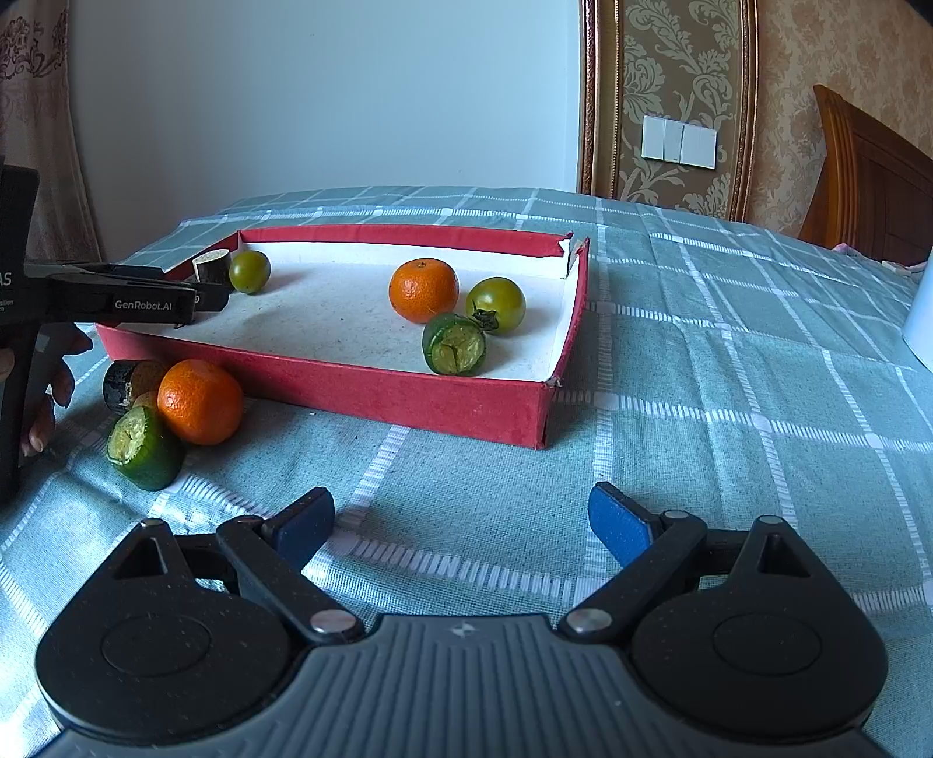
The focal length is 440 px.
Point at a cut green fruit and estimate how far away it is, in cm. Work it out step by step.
Position in the image: (452, 340)
Edge pixels: (422, 344), (485, 344)
Apparent size = 485 − 422 = 63 px
True size ≈ 3.1 cm
Depth = focal length × true size ÷ apparent size = 440 × 3.1 ÷ 63 = 21.7 cm
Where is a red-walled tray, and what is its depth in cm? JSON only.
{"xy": [277, 340], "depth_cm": 25.3}
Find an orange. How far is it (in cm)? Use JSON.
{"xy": [199, 398], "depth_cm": 16.1}
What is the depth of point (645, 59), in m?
0.590
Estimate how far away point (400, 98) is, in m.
0.717
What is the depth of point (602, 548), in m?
0.139
